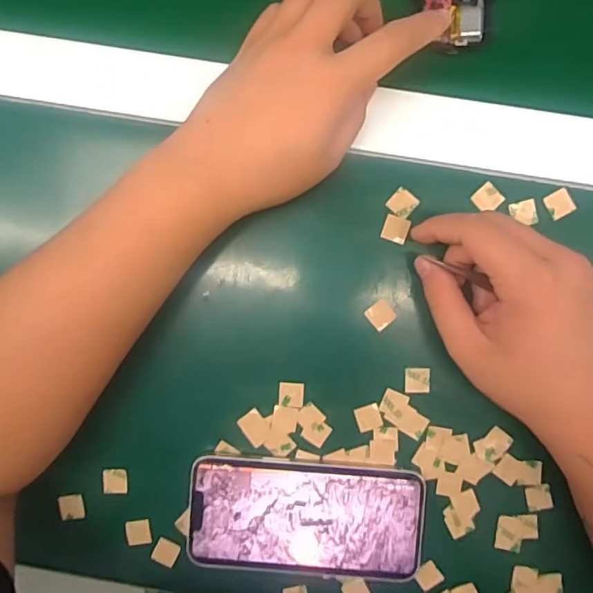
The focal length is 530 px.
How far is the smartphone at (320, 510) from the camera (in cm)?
33.9
